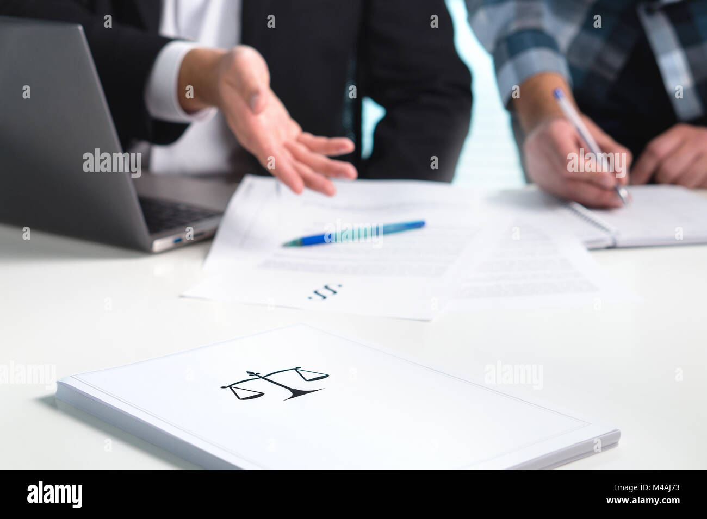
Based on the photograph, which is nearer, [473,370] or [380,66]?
[473,370]

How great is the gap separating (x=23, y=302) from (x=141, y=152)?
0.70 m

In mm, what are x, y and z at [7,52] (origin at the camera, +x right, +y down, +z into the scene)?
(-306, -183, 576)

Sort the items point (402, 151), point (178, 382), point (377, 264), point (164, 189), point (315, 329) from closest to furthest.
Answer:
1. point (178, 382)
2. point (315, 329)
3. point (377, 264)
4. point (164, 189)
5. point (402, 151)

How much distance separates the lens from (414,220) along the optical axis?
727mm

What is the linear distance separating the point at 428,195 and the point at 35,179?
44cm

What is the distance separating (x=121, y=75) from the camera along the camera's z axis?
0.89 metres

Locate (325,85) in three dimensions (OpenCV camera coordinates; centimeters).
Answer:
(-5, -33, 125)

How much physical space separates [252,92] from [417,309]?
311 mm

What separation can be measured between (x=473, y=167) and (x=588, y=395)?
8.80ft

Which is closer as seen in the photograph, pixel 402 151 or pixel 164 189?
pixel 164 189

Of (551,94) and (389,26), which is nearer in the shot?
(551,94)

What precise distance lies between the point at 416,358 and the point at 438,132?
2.87ft

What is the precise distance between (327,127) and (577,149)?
552 mm

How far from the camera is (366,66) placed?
1.35 m

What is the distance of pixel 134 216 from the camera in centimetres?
60

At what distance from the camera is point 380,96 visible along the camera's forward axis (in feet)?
4.33

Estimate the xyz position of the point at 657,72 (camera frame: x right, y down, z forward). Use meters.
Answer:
(0.54, -0.33, 1.15)

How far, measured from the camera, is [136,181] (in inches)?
37.0

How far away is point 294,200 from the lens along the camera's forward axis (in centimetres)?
79

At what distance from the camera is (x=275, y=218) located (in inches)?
28.7

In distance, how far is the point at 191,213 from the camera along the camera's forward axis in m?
0.73
